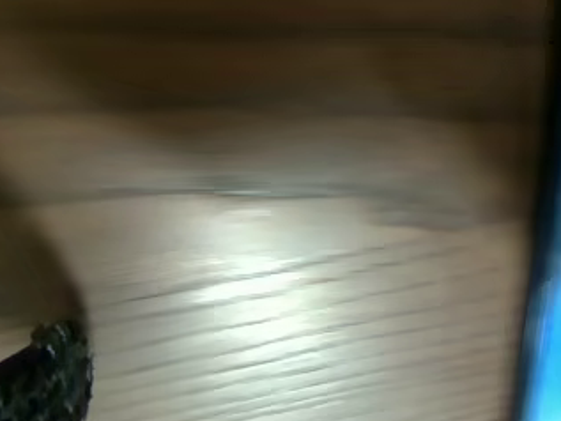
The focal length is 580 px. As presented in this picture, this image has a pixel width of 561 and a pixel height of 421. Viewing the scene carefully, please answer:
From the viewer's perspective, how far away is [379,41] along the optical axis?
85mm

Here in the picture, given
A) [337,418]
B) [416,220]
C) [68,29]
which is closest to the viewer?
[68,29]

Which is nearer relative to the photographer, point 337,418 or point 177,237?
point 177,237

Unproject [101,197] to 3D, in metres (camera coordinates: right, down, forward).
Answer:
(-0.028, -0.002, 0.092)

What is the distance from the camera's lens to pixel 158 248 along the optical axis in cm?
9.8

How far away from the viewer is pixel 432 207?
10.1cm

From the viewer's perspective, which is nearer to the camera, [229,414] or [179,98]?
[179,98]

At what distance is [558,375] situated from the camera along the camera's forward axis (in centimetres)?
11.8

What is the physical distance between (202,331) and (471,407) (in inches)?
2.50

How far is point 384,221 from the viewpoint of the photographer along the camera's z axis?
10.1 centimetres

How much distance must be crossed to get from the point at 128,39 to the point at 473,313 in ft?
0.268

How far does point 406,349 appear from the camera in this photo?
0.380 feet

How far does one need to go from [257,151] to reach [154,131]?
0.016 m

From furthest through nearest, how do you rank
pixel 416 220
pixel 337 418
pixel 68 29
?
pixel 337 418 → pixel 416 220 → pixel 68 29

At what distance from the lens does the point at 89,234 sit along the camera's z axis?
95mm

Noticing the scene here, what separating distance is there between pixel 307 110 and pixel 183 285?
0.037 metres

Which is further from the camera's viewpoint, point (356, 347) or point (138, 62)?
point (356, 347)

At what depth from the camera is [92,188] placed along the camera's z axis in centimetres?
9.1

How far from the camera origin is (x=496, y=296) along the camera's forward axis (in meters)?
0.112

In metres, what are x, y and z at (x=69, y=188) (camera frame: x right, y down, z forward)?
(-0.032, -0.004, 0.091)

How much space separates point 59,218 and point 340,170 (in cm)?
4.5

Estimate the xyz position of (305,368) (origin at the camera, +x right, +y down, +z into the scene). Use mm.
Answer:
(5, 31, 115)

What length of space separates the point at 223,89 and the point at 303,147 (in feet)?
0.052
